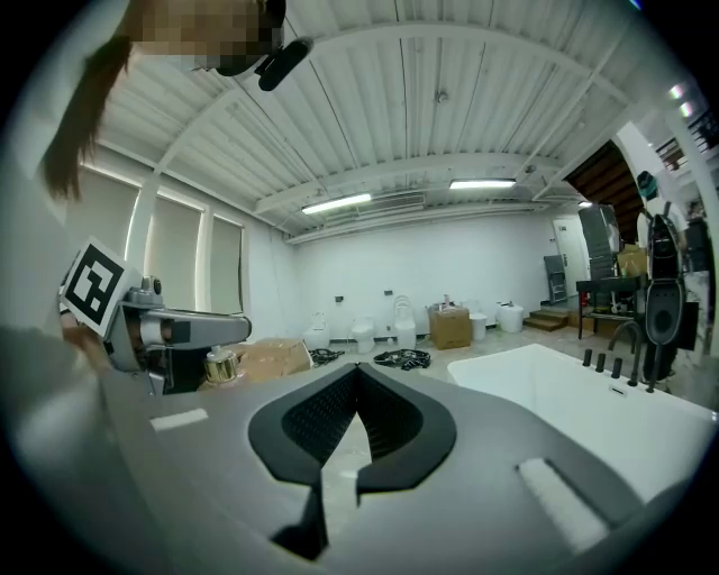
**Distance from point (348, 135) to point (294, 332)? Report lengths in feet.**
12 feet

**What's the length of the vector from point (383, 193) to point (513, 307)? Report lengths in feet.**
11 feet

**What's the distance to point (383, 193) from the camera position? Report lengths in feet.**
9 feet

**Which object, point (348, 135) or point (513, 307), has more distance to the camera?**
point (513, 307)

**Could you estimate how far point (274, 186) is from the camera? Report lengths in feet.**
8 feet

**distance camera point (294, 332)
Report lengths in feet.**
12 feet

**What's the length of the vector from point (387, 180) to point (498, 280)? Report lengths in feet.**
10 feet

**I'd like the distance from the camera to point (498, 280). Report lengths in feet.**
10 feet

